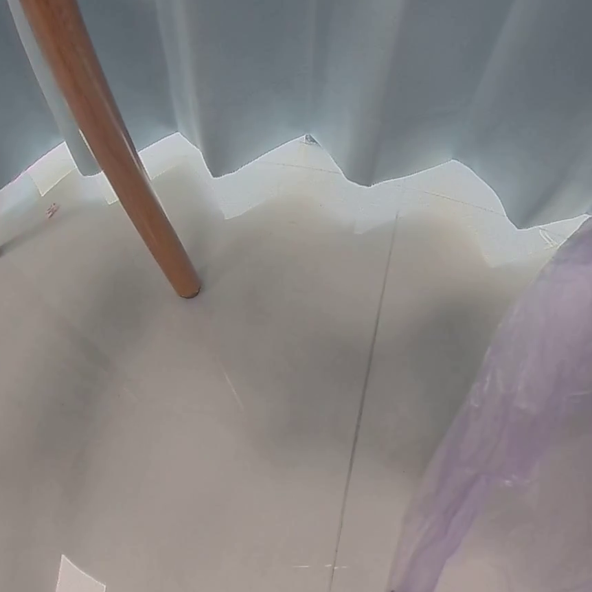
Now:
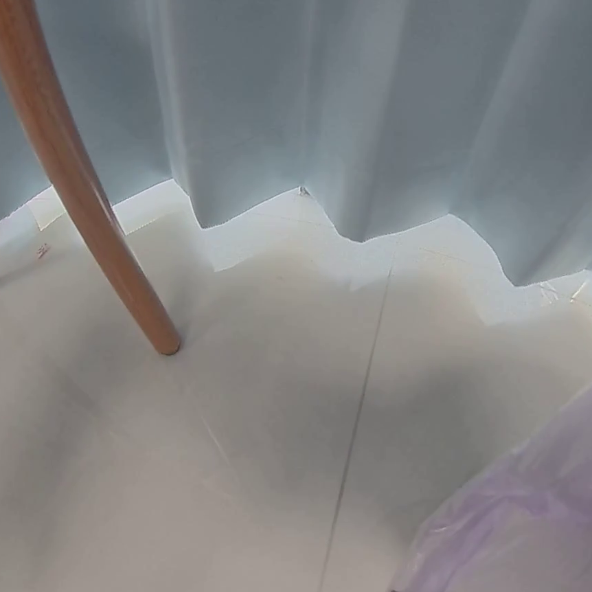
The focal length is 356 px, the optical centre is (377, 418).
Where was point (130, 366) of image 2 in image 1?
[150, 313]
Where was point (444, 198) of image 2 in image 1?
[447, 145]
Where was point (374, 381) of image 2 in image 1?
[385, 319]
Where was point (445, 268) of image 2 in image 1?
[449, 213]
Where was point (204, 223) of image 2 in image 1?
[215, 172]
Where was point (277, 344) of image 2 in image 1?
[291, 286]
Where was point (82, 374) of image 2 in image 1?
[101, 324]
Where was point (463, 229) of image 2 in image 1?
[467, 176]
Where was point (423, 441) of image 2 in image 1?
[432, 374]
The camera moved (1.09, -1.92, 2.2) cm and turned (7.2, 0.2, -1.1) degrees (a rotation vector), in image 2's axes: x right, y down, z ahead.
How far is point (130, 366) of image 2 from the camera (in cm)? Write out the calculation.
In image 1: (150, 313)
Lens distortion: too large to triangulate
Depth by eye ~ 29.9 cm
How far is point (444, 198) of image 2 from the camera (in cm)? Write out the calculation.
In image 1: (447, 145)
Lens distortion: too large to triangulate
Depth by eye ~ 36.8 cm
